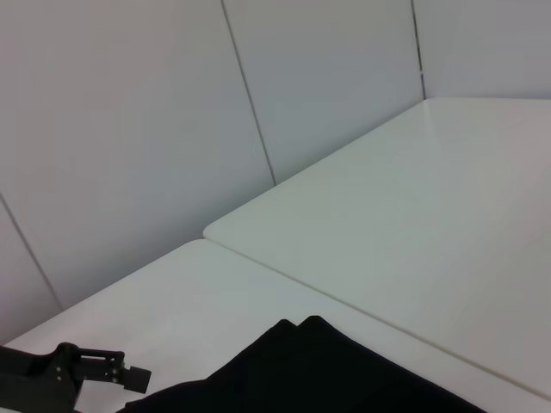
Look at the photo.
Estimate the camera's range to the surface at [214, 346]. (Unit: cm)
55.0 centimetres
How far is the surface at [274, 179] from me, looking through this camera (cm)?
91.9 centimetres
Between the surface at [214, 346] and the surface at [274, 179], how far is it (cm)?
42.2 centimetres
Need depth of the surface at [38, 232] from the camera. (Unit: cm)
72.2 centimetres
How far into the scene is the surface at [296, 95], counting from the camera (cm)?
89.6 centimetres
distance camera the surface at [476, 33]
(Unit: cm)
92.7 centimetres
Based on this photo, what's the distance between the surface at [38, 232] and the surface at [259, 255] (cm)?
30.7 centimetres
